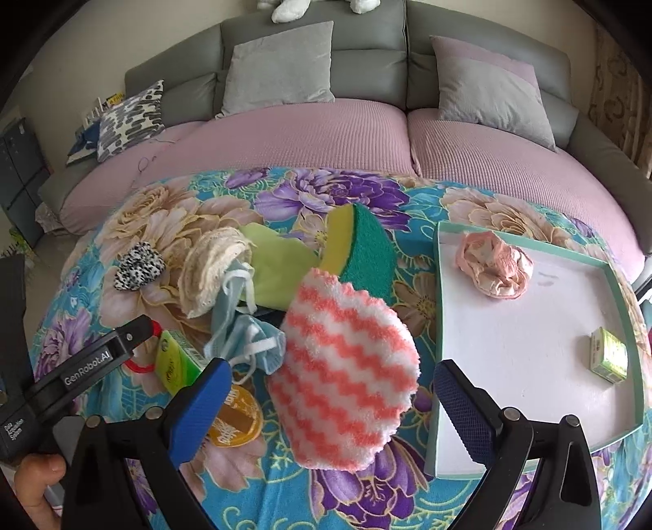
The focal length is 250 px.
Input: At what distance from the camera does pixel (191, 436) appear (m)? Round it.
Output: 0.07 m
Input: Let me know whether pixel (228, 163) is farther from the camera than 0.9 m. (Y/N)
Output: N
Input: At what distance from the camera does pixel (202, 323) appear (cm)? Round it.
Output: 22 cm
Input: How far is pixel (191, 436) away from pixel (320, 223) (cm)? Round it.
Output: 25 cm
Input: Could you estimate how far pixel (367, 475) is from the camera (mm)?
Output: 142 mm
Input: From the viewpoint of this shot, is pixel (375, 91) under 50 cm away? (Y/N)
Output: N
